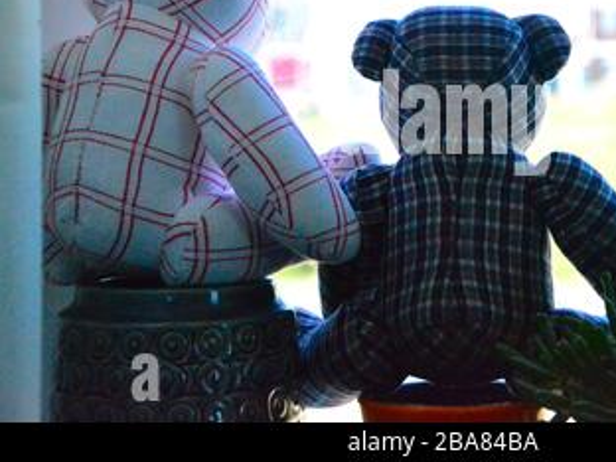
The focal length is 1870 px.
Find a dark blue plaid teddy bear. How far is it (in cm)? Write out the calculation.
Location: (462, 214)
Edges: (391, 387), (530, 16)
Apparent span = sqrt((530 - 391)^2 + (387 - 16)^2) = 396 px
True span: about 24.8 cm
Depth = focal length * true span / apparent span = 1870 * 24.8 / 396 = 117.1 cm
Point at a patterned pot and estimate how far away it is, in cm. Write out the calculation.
Location: (176, 356)
Edges: (58, 358), (297, 356)
Apparent span = sqrt((297 - 58)^2 + (358 - 356)^2) = 239 px
True span: about 14.5 cm
Depth = focal length * true span / apparent span = 1870 * 14.5 / 239 = 113.5 cm
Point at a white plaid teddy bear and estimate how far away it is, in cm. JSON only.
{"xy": [178, 105], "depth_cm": 116.5}
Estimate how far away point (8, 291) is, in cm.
110.9
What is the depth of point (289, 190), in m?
1.131
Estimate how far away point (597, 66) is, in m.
1.488
